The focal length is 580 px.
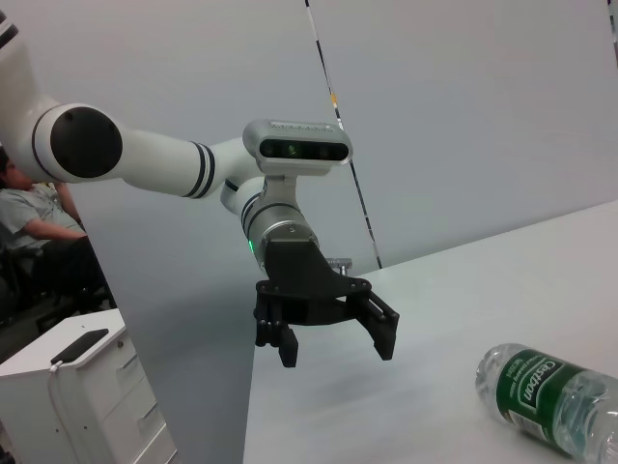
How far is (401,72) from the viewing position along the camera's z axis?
83.9 centimetres

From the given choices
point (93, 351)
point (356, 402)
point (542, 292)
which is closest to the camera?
point (356, 402)

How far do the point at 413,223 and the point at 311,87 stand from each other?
0.846ft

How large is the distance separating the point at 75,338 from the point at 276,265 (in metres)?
1.401

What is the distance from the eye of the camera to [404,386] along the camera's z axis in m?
0.572

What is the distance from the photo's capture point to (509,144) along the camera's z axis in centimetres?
87.0

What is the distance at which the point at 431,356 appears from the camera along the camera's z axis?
24.10 inches

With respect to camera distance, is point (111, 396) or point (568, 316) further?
point (111, 396)

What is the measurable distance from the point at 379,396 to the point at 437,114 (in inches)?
17.94

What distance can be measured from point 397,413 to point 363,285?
13.6 centimetres

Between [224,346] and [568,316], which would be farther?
[224,346]

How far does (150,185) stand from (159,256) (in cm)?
32.1

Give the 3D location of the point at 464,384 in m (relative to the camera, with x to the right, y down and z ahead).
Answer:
(0.139, 0.140, 0.547)

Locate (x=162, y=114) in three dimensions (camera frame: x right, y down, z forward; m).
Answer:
(-0.217, -0.169, 0.835)

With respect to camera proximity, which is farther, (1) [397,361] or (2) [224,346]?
(2) [224,346]

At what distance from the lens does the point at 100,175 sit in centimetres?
51.4

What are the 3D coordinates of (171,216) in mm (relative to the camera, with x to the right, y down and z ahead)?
(-211, -25, 858)

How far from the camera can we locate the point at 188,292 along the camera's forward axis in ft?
2.916

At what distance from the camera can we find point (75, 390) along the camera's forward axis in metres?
1.499

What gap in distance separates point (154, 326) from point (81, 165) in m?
0.455

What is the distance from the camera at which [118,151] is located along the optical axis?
515mm

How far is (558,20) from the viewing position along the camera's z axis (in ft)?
2.708

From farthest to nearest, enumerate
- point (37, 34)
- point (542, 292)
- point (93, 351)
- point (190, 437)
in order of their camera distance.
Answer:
1. point (93, 351)
2. point (190, 437)
3. point (37, 34)
4. point (542, 292)
